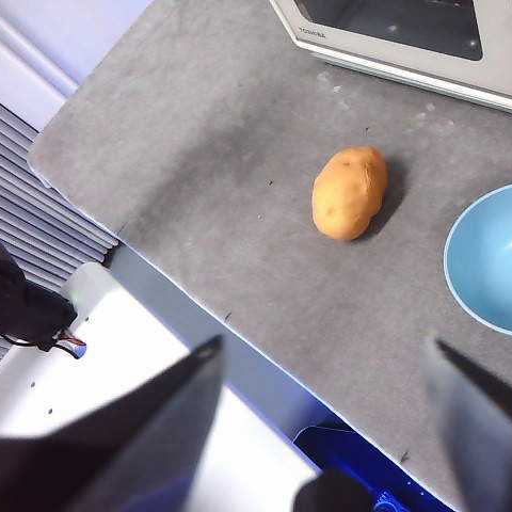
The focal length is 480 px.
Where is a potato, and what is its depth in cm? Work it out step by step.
Location: (349, 193)
Edge pixels: (321, 233), (377, 149)
Size in the image = √((377 − 321)² + (233 − 149)²) = 101 px
Real size ≈ 9.4 cm
Depth = focal length × real size / size in the image = 480 × 9.4 / 101 = 44.7 cm
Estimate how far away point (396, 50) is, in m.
0.470
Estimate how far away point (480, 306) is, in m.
0.365
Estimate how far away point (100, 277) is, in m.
0.586
